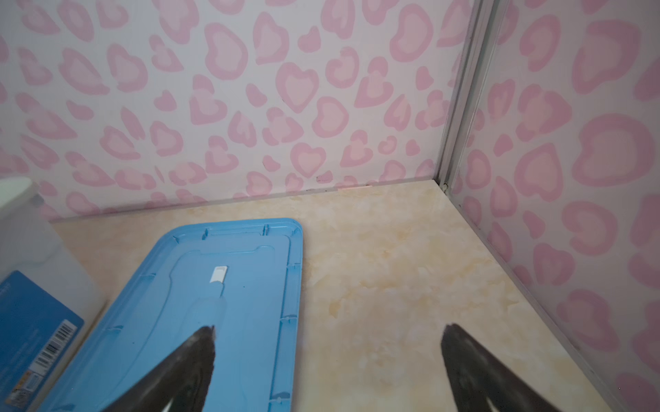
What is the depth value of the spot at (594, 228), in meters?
Close to 0.261 meters.
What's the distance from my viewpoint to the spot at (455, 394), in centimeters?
8.4 centimeters, roughly.
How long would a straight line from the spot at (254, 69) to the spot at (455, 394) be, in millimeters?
Approximately 443 millimeters.
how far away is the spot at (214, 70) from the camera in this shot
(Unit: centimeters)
Roughly 38.1 centimeters.
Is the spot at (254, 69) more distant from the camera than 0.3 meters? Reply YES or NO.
YES
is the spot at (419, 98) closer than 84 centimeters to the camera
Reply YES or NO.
YES
